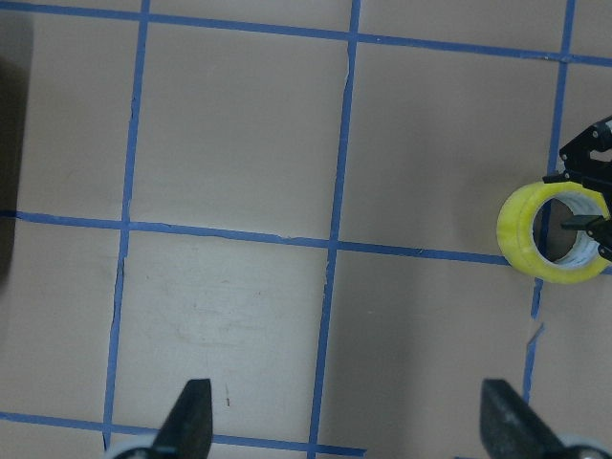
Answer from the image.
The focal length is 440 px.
The tape at (583,263) sits 18 inches from the camera.
The horizontal offset in the image from the tool tip to the tape at (583,263) is 11 inches right.
